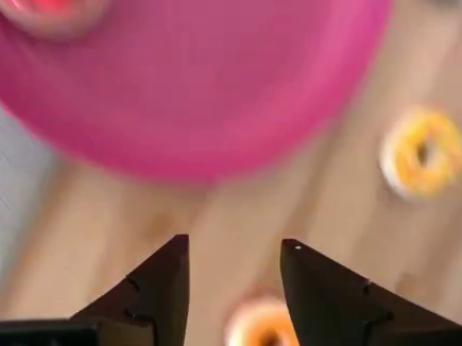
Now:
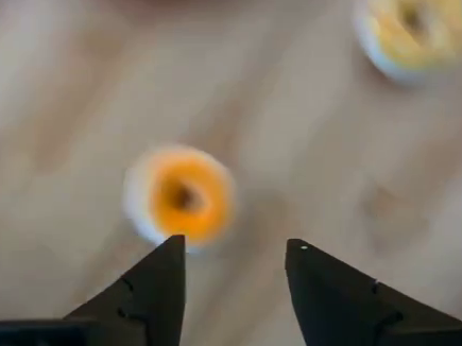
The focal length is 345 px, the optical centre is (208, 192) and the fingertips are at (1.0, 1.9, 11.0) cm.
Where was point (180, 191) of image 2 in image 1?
[270, 340]
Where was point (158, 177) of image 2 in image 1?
[256, 333]
